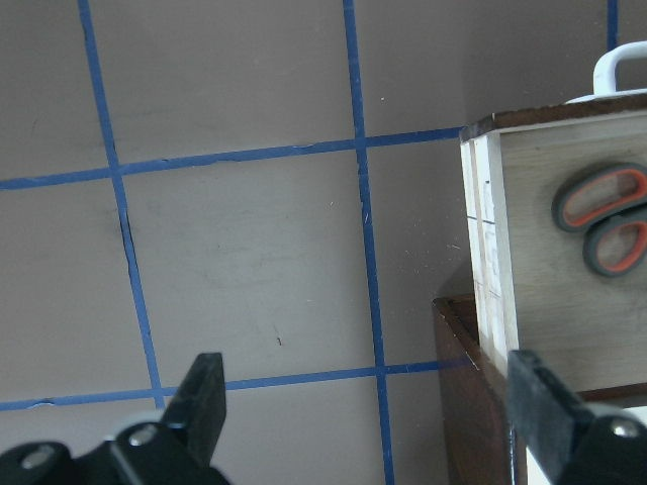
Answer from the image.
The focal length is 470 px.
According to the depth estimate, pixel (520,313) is 35.1 cm from the camera.
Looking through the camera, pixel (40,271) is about 47.3 cm away.
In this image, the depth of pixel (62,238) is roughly 46.6 cm.
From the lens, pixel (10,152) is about 45.0 cm away.
